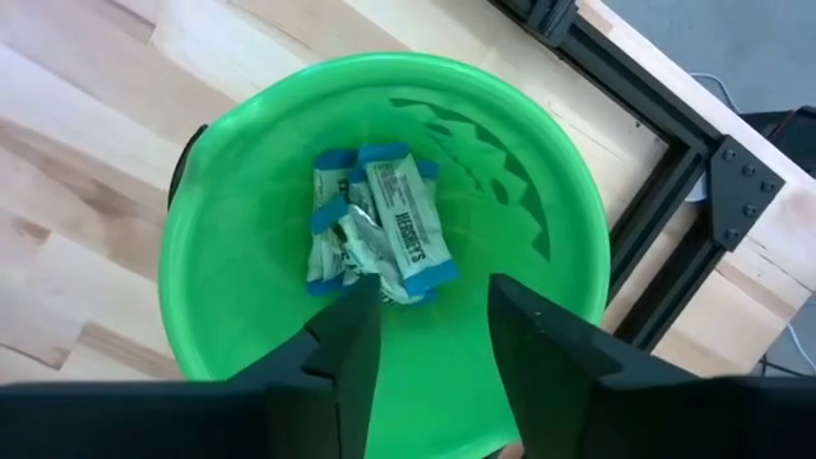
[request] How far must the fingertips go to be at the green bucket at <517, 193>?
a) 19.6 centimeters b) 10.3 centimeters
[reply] b) 10.3 centimeters
